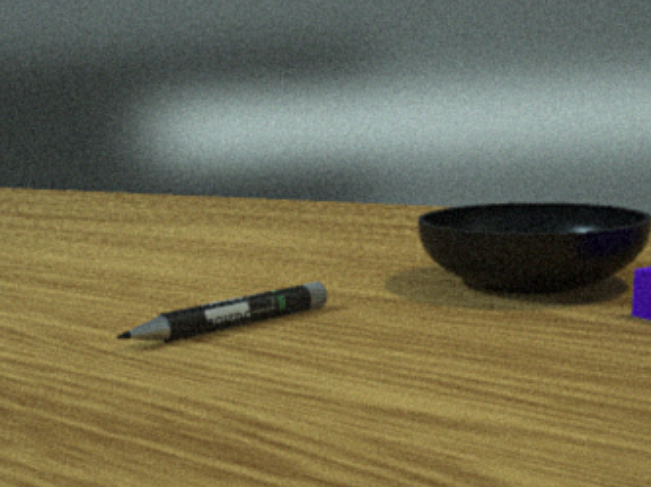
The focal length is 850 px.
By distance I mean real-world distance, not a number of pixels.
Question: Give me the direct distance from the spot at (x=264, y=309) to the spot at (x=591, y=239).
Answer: ~17.6 cm.

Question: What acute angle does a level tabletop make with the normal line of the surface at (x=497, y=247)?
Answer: ~8°.

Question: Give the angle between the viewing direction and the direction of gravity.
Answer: ~80°.

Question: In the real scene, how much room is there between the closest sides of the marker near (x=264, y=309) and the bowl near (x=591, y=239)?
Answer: ~7.0 cm.

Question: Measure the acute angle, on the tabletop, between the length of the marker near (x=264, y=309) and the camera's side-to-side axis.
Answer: ~40°.

